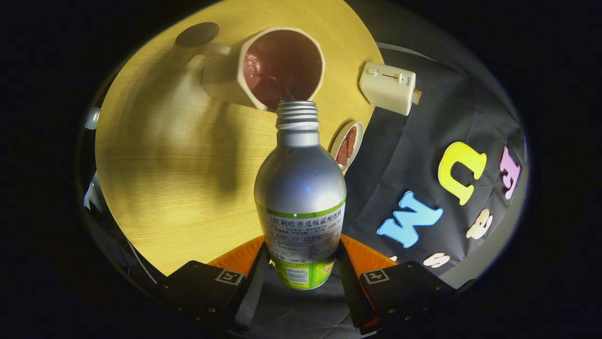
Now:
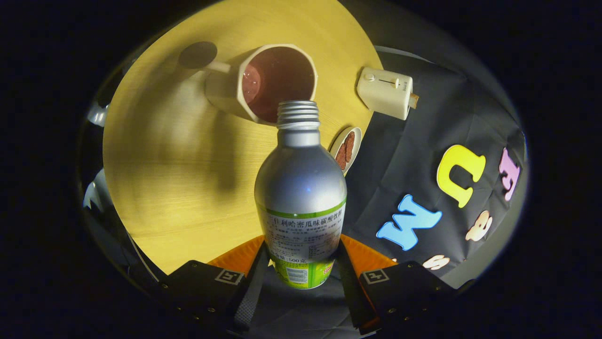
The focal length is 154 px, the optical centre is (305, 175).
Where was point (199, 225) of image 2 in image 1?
[197, 224]
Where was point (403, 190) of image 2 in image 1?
[404, 186]
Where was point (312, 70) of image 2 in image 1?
[319, 56]
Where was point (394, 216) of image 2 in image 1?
[395, 213]
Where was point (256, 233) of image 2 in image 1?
[256, 232]
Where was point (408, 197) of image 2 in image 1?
[409, 193]
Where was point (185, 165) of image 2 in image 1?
[182, 160]
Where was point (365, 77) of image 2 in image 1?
[367, 71]
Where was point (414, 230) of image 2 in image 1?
[415, 227]
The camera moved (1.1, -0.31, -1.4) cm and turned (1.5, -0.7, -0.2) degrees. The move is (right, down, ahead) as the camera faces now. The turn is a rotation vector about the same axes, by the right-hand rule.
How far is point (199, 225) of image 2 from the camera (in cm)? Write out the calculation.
In image 1: (197, 224)
Lens distortion: too large to triangulate
Depth by eye ≈ 28.6 cm
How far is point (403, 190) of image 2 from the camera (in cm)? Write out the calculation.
In image 1: (404, 186)
Lens distortion: too large to triangulate
Depth by eye ≈ 68.0 cm
